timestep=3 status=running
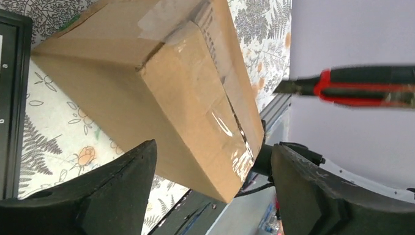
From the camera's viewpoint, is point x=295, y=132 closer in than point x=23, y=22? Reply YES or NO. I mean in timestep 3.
NO
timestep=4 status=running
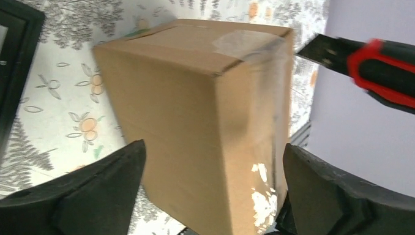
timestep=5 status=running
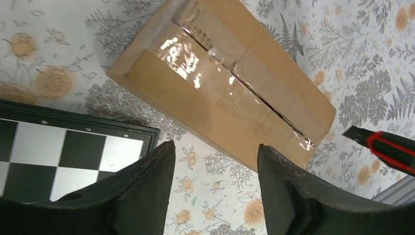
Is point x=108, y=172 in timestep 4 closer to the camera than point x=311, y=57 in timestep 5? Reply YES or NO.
YES
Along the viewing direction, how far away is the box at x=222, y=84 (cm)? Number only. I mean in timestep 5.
18.8
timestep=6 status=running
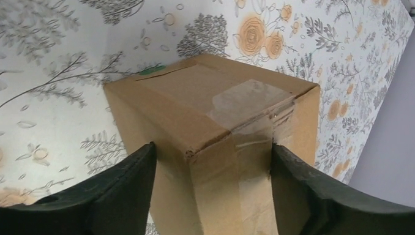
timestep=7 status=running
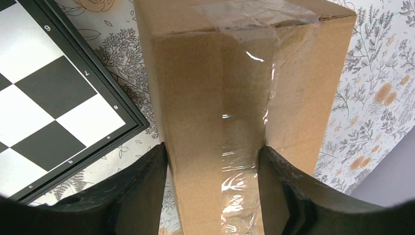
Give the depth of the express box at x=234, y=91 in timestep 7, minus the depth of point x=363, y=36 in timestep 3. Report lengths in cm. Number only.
-49.1
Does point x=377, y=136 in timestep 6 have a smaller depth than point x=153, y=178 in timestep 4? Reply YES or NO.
NO
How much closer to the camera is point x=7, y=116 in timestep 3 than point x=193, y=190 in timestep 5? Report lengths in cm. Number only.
16.0
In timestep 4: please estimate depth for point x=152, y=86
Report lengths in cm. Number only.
17.0
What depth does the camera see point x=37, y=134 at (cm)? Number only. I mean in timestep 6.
18.0
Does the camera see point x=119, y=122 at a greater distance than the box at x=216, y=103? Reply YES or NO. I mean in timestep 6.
YES
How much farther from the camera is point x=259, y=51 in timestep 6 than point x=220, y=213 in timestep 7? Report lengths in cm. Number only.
12.1
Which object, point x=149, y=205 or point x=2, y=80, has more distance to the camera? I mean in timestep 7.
point x=2, y=80
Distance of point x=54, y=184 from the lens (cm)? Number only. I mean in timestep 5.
24.7
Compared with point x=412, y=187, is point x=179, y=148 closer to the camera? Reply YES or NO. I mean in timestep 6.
YES
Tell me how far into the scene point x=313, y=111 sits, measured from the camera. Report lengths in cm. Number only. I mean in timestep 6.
15.2
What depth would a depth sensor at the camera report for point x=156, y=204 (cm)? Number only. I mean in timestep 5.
10.9
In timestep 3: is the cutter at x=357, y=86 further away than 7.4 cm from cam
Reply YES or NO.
YES
